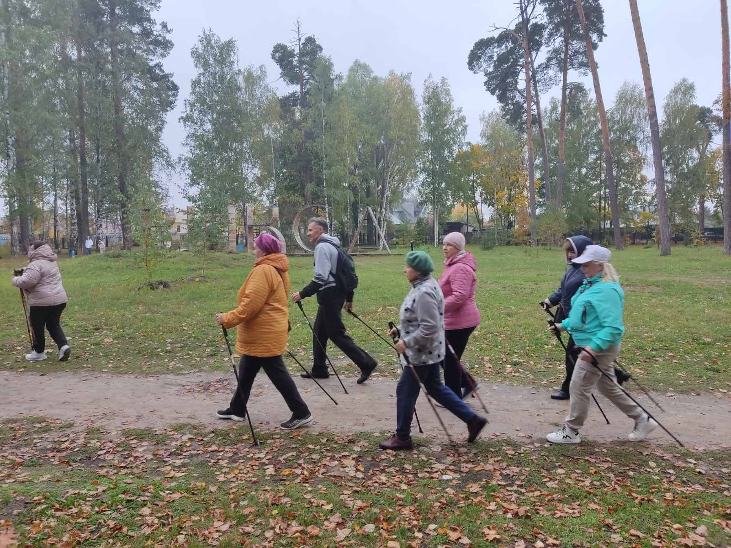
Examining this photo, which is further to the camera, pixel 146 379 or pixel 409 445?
pixel 146 379

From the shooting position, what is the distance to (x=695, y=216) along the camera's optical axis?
4731cm

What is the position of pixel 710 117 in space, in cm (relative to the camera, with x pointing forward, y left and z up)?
(4353, -2989, 1355)

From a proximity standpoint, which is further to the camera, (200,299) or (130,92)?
(130,92)

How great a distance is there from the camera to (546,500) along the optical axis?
144 inches

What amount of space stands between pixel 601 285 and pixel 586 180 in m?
50.6

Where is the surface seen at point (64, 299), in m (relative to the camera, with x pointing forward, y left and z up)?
(7.72, 4.62, -0.39)

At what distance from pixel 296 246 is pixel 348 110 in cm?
1071

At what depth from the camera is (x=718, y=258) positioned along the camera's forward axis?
78.3 ft

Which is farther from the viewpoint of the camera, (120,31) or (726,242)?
(120,31)

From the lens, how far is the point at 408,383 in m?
4.45

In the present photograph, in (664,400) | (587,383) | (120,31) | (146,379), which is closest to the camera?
(587,383)

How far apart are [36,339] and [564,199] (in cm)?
4920

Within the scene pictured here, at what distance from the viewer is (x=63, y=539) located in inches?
125

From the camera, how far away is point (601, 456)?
14.3ft

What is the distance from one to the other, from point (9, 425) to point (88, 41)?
32.7 meters

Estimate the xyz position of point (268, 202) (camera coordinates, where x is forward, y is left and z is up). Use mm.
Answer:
(41344, 7948, 5844)

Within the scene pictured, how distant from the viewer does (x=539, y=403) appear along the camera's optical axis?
19.0 feet

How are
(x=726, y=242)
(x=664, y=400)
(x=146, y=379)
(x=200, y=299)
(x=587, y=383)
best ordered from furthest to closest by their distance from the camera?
(x=726, y=242) > (x=200, y=299) > (x=146, y=379) > (x=664, y=400) > (x=587, y=383)

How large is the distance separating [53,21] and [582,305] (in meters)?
35.7

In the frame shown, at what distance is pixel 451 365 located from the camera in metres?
5.47

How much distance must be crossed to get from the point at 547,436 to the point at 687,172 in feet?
163

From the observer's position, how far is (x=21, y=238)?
33.2 metres
